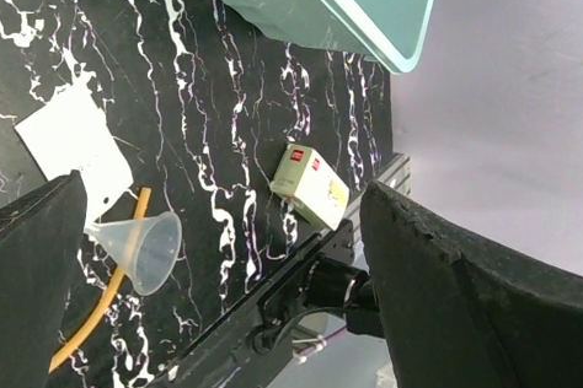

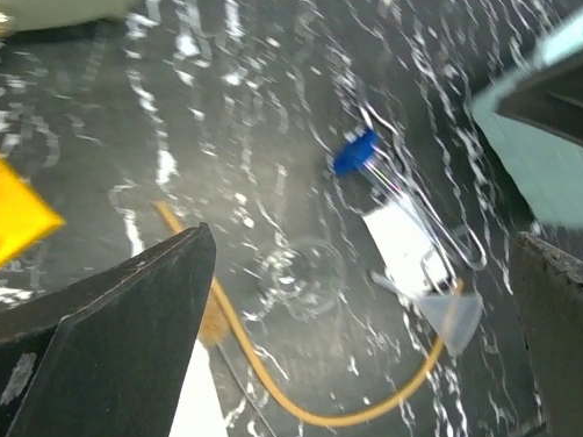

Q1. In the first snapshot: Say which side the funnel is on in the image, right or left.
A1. left

